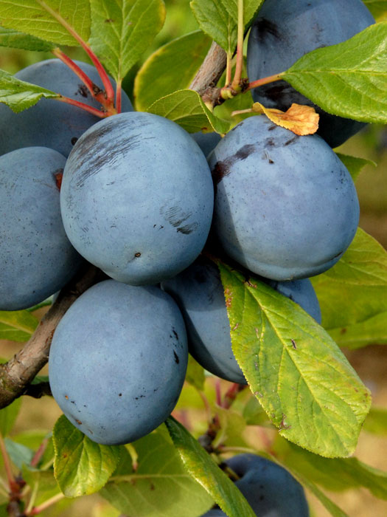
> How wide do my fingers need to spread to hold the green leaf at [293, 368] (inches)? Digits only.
1
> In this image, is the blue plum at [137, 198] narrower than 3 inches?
Yes
